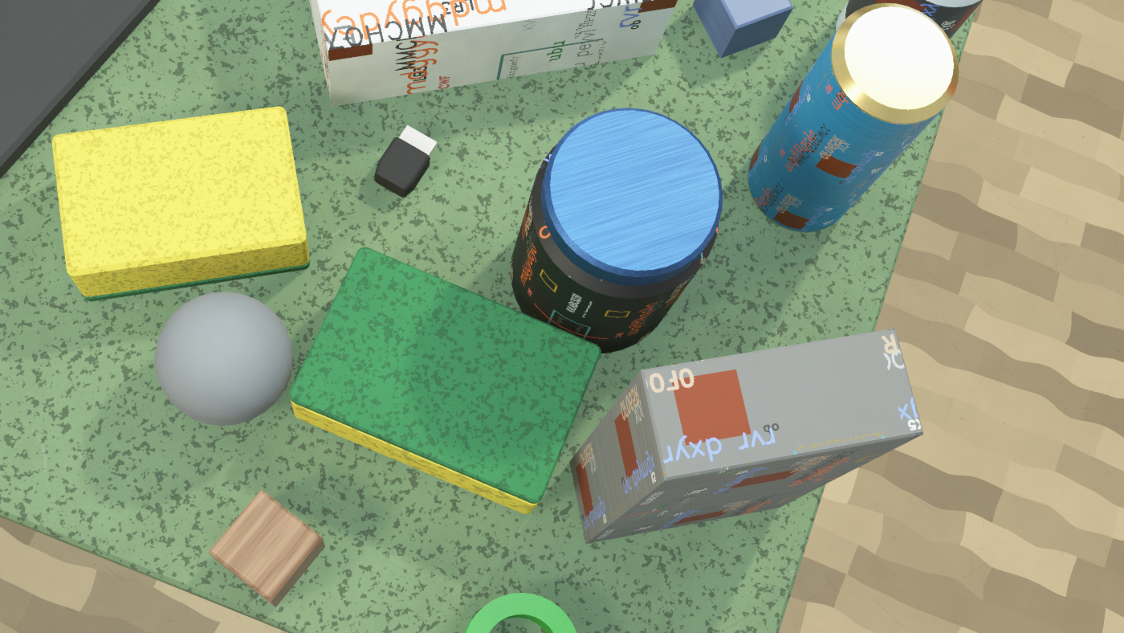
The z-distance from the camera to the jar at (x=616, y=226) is twenty inches.
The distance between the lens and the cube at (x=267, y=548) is twenty-one inches.
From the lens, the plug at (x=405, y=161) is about twenty-four inches away.
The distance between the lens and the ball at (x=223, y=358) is twenty-one inches.
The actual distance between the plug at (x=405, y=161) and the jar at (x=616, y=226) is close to six inches.
